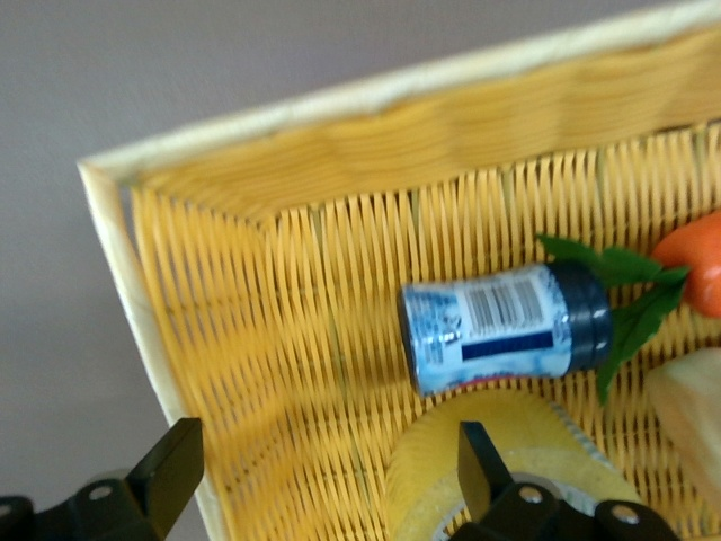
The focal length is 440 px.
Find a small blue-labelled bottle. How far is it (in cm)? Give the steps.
Position in the image: (507, 327)
Endpoints: (405, 343), (609, 310)
Size in the image = sqrt((609 - 405)^2 + (343 - 310)^2) = 207 px
Physical size ≈ 7.7 cm
Depth = focal length * physical size / size in the image = 440 * 7.7 / 207 = 16.4 cm
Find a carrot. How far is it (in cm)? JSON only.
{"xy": [693, 265], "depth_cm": 17.3}
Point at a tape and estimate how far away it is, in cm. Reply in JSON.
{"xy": [507, 445], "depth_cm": 17.4}
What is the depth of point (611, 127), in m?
0.171
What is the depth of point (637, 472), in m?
0.223
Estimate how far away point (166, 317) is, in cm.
15.6
